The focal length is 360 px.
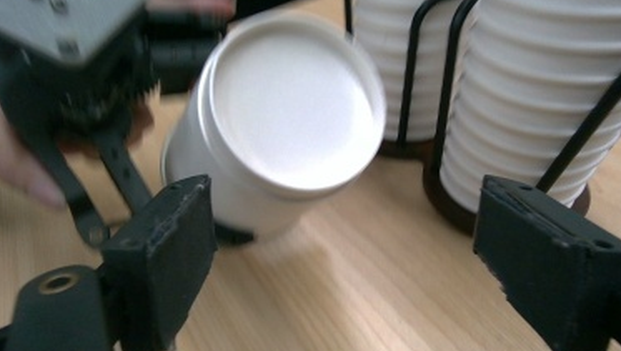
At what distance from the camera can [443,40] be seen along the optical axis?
0.232 meters

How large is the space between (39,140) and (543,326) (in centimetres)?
17.4

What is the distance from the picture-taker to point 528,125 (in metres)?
0.179

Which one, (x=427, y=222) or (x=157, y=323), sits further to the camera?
(x=427, y=222)

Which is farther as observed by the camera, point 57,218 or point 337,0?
point 337,0

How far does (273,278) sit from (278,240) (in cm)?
2.9

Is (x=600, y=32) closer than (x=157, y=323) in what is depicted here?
No

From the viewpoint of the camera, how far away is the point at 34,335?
4.9 centimetres

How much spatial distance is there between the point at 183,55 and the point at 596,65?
0.613ft

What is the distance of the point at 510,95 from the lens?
0.175 m

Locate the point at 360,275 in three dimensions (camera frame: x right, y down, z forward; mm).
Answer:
(32, 63, 228)

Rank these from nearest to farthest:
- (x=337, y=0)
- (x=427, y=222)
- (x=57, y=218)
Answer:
(x=427, y=222) → (x=57, y=218) → (x=337, y=0)

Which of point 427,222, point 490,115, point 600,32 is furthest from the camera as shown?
point 427,222

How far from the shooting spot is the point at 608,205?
0.245 meters

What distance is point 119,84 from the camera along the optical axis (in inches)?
6.20

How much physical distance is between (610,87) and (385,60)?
132mm

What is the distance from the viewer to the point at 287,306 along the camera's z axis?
21.9cm

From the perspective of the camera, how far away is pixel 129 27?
0.456ft

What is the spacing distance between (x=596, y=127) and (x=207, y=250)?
176mm

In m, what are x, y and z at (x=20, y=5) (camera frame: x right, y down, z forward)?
(-0.082, -0.048, 0.103)

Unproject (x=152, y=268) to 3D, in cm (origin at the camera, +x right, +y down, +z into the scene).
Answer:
(-2.7, 1.6, 6.3)

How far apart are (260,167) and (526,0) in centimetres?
13.1

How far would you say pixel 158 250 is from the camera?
65mm
